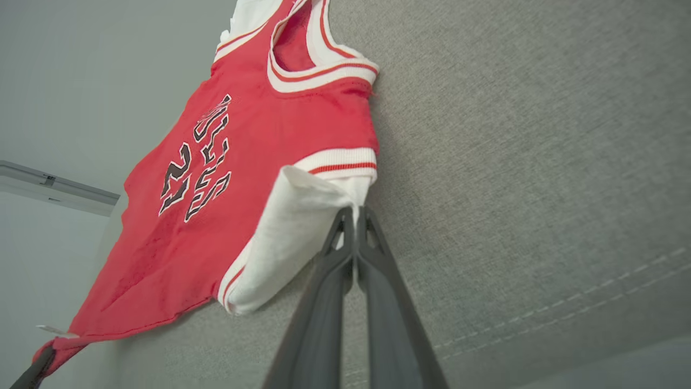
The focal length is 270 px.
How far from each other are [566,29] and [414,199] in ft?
0.343

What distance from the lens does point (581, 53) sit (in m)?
0.112

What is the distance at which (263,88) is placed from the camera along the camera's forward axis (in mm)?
241

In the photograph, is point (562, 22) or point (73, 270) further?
point (73, 270)

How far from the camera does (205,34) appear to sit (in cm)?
69.5

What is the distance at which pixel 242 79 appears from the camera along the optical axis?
0.909ft

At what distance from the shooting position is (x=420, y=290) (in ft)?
0.441

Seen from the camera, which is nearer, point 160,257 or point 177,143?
point 160,257

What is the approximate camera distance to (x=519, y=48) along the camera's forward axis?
0.128 meters

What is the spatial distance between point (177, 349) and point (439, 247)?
0.252m

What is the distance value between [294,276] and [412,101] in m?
0.125

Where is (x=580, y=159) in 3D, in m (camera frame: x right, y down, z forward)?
(0.096, -0.014, 0.106)

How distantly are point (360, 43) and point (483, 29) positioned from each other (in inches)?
3.40

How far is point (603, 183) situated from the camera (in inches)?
3.99

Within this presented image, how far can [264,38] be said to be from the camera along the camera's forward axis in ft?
0.892

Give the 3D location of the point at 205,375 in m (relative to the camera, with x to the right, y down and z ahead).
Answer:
(-0.114, 0.147, 0.214)

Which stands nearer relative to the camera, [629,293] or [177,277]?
[629,293]

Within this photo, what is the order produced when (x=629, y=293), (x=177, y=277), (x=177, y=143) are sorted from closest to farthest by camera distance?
(x=629, y=293) < (x=177, y=277) < (x=177, y=143)

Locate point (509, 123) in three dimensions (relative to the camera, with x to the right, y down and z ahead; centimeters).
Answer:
(7.6, -3.3, 12.3)

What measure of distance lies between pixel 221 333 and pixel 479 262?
19.6cm

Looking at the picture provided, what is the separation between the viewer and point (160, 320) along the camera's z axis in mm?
241

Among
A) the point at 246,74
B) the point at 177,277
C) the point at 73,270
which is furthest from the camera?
the point at 73,270

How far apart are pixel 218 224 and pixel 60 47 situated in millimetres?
837
